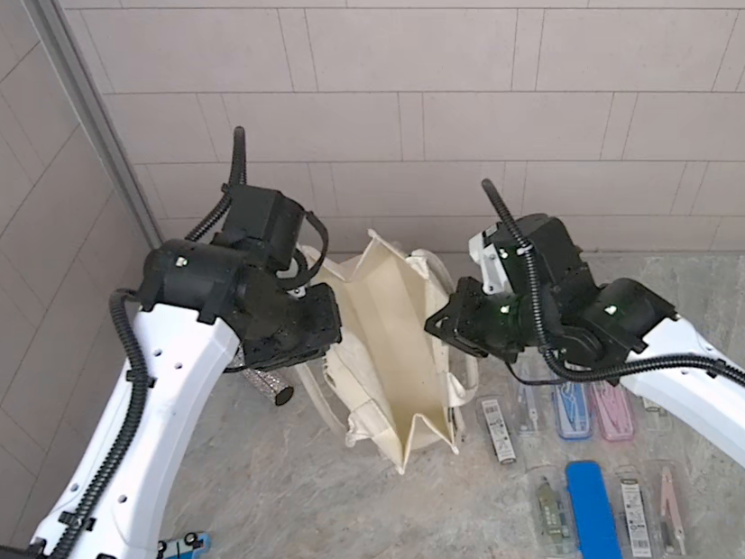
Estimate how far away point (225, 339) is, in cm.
49.2
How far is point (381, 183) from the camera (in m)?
1.133
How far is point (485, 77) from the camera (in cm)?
98.4
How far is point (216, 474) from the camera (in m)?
0.938
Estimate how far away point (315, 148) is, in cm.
106.9
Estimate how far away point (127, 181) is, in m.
1.087
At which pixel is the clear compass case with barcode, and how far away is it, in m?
(636, 496), 0.903 m
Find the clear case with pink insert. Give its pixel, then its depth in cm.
(673, 527), 88.1 cm
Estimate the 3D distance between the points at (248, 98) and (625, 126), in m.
0.583
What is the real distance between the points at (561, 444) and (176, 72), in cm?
78.4
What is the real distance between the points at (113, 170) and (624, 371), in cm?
90.2
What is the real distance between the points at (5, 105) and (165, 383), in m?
0.615
